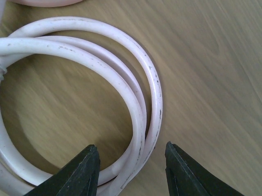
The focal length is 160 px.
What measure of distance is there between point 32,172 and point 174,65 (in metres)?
0.11

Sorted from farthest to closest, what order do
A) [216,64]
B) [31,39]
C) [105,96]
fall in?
[216,64]
[105,96]
[31,39]

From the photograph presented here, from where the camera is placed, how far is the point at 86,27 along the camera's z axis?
9.0cm

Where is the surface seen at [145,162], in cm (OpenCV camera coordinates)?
(0.9, 4.0, 10.1)

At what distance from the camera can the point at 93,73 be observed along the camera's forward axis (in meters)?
0.10

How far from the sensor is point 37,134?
3.44 inches

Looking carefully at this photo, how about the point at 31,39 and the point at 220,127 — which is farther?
the point at 220,127

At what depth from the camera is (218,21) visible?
0.13m

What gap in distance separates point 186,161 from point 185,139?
0.171 feet

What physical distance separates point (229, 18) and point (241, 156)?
4.60 inches

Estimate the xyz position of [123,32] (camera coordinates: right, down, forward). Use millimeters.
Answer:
(-5, -43, 103)

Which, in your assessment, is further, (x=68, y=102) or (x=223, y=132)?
(x=223, y=132)

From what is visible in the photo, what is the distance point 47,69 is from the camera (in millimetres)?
88

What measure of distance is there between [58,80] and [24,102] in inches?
0.82

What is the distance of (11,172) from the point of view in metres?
0.08

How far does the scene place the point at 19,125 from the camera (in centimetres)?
8.5

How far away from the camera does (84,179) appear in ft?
0.23
